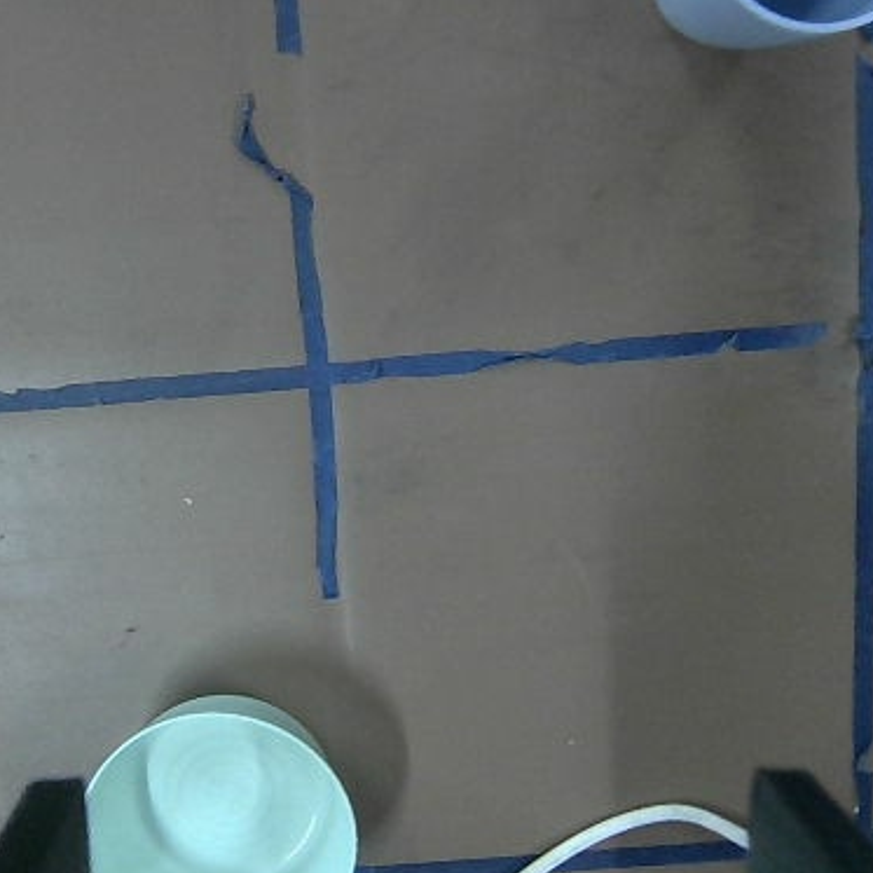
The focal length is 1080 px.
Q: For the fingertips to meet the mint-green bowl seen at 223,825, what sideways, vertical and forward/back shift is required (mm)? Just the number. Use signs: + is left and down and forward.
A: [64, 166, 326]
